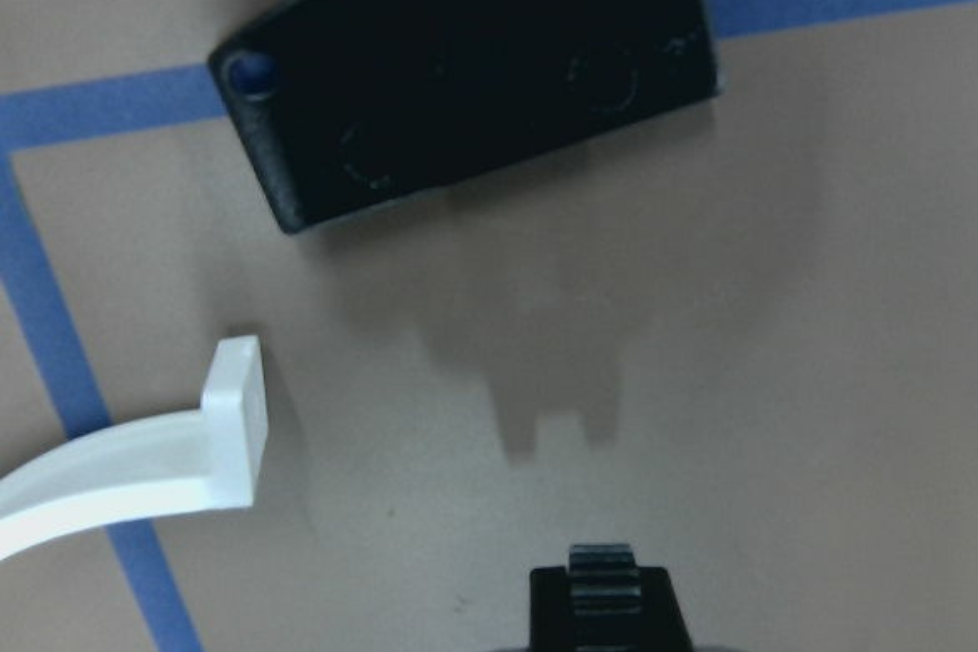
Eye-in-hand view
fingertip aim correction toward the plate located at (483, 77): 2.2 centimeters to the left; 10.6 centimeters up.
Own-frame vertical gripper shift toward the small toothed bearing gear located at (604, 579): Up.
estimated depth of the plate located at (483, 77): 13.9 centimeters.
